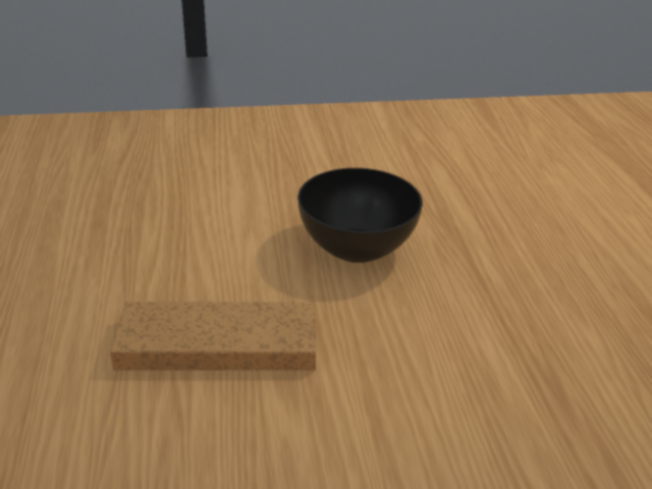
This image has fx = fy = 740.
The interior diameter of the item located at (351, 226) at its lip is 9.3 cm.
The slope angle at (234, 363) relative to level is 90°.
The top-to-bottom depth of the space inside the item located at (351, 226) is 4.4 cm.
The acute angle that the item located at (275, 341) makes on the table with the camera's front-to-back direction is 87°.
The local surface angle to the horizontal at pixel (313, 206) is 64°.
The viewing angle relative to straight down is 55°.
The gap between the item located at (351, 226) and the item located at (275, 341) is 5.2 cm.
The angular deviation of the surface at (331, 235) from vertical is 9°.
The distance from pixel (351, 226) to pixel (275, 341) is 16.5 cm.
